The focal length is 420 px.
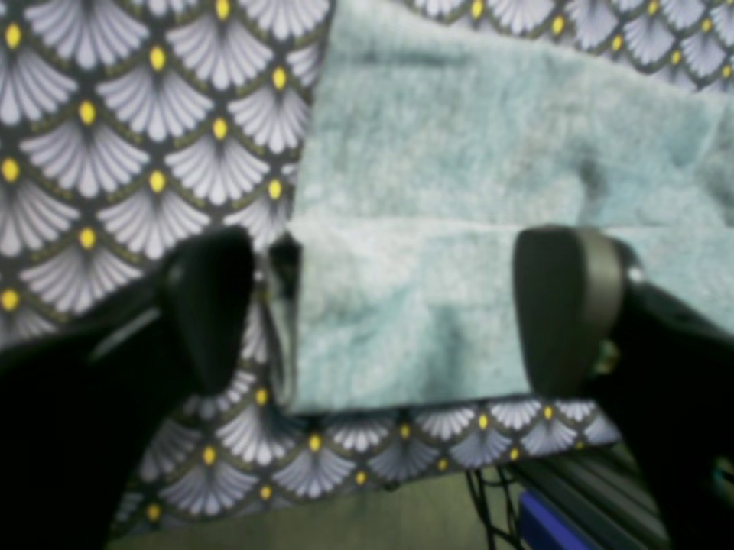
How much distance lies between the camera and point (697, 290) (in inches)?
7.98

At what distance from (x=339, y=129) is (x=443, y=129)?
4.2 cm

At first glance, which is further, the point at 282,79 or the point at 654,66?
the point at 654,66

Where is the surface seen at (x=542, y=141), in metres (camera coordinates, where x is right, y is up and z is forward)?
(0.076, 0.057, 0.175)

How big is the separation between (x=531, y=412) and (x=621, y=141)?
133 millimetres

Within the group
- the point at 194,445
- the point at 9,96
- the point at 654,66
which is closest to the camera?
the point at 9,96

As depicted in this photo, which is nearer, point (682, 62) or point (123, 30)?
point (123, 30)

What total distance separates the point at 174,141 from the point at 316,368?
0.092 m

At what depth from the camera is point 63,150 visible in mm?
139

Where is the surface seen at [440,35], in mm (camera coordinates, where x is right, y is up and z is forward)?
(27, 89, 154)

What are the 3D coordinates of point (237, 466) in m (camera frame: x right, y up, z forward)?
(-0.050, -0.075, 0.163)

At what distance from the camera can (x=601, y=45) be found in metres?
0.183

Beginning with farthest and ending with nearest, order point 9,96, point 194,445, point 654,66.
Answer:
1. point 654,66
2. point 194,445
3. point 9,96

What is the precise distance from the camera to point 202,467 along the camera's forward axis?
0.160 metres

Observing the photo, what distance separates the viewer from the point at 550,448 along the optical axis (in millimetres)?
202

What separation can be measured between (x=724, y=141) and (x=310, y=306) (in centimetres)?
22.3

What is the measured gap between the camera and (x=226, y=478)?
6.40 inches

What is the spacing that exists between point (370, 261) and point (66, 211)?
4.00 inches

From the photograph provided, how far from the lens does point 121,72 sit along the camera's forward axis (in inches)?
5.56

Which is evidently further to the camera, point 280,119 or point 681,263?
point 681,263

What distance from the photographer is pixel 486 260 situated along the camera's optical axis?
0.162 meters

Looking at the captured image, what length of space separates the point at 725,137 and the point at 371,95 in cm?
18.4

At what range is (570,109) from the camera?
6.88 inches
